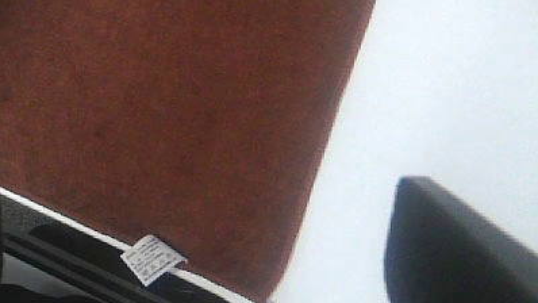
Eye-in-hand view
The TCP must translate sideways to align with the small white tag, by 21 millimeters left.
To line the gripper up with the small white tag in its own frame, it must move 197 millimeters down.
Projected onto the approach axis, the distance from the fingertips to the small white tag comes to 247 millimeters.
